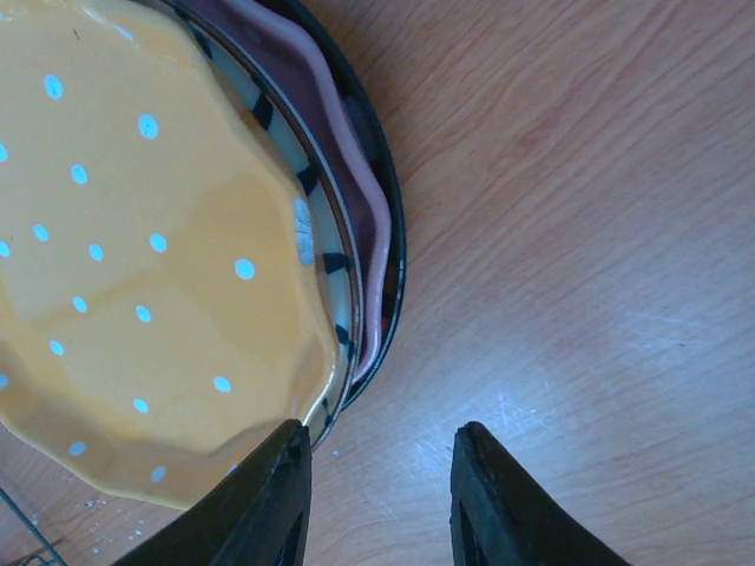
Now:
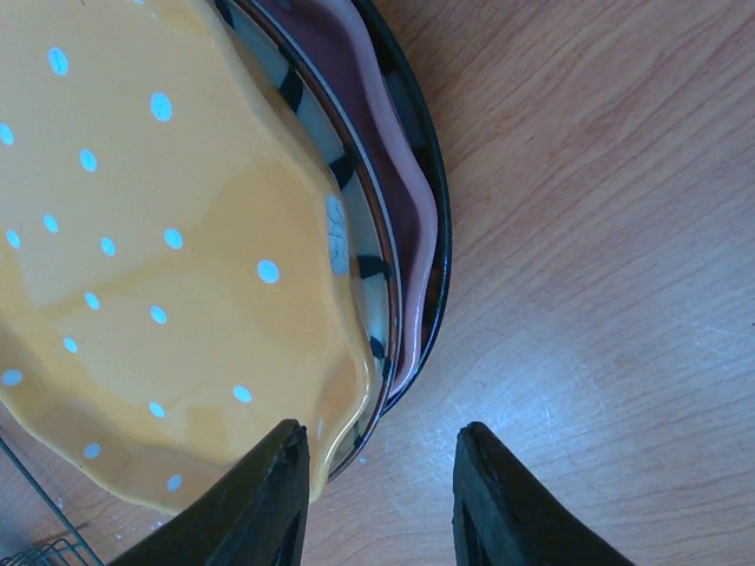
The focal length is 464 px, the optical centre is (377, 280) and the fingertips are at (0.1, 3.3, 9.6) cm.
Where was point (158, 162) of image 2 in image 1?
[145, 174]
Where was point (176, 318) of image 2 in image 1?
[160, 317]
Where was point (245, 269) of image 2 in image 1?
[224, 268]
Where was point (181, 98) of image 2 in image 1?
[166, 119]
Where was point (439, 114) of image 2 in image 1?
[392, 132]
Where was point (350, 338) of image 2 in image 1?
[318, 323]
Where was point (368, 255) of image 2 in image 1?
[332, 252]
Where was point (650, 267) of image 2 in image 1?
[579, 260]
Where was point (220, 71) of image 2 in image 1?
[200, 96]
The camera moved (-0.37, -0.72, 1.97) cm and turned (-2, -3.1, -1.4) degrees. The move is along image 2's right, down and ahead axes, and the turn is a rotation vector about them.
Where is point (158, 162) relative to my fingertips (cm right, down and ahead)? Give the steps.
In image 1: (145, 174)
Lens distortion: small, but the shift is too small to rely on once the turn is undone
Depth by eye ≈ 13.1 cm
Right of the camera = (x − centre x) × depth ÷ focal length = (158 − 377) × 13.1 ÷ 464 = -6.2 cm
Down from the camera = (y − centre y) × depth ÷ focal length = (162 − 280) × 13.1 ÷ 464 = -3.3 cm
From the fingertips = (right, down, depth) − fingertips = (-6.2, -3.3, 13.1) − (0.1, 3.3, 9.6) = (-6.3, -6.6, 3.5) cm
Between the fingers? no
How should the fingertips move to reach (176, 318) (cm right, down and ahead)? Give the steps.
In image 1: (160, 317)
Lens distortion: small
Without the rotation = (160, 317) rotated by (2, 3.1, 1.4) degrees = (190, 295)
Disparity in y = 295 − 318 = -23 px
Pixels from centre = 295 − 280 = 15 px
Depth = (focal length × move down − pixels from centre × move ahead) ÷ disparity = (464 × (-0.72) − 15 × 1.97) ÷ (-23) = (-334.08 − 29.55) ÷ (-23) = -363.63 ÷ (-23) = 15.8 cm
Right of the camera = (x − centre x) × depth ÷ focal length = (176 − 377) × 15.8 ÷ 464 = -6.8 cm
Down from the camera = (y − centre y) × depth ÷ focal length = (318 − 280) × 15.8 ÷ 464 = 1.3 cm
From the fingertips = (right, down, depth) − fingertips = (-6.8, 1.3, 15.8) − (0.1, 3.3, 9.6) = (-6.9, -2.0, 6.2) cm
Between the fingers? no
